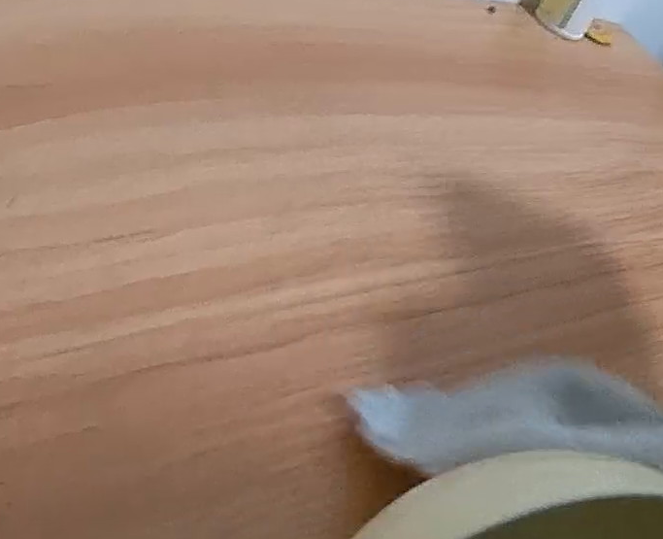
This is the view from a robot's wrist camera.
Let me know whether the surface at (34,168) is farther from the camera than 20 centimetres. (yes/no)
Yes.

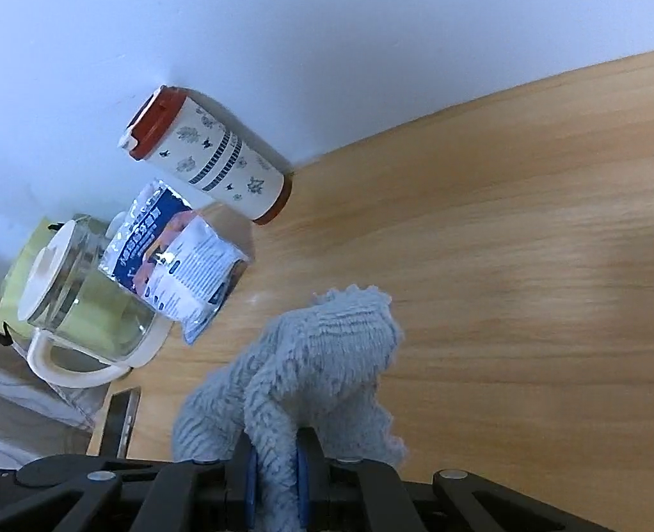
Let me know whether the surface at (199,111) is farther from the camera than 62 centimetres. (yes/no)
No.

